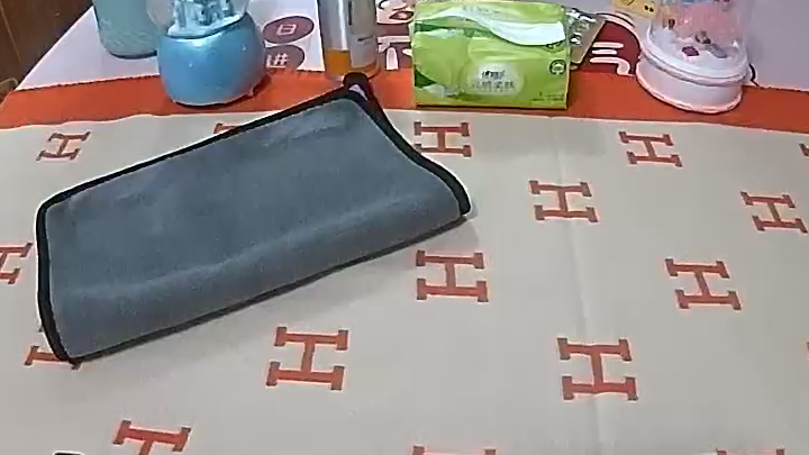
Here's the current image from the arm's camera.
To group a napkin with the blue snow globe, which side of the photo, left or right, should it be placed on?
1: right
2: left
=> 2: left
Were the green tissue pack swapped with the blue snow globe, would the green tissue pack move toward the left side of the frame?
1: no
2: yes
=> 2: yes
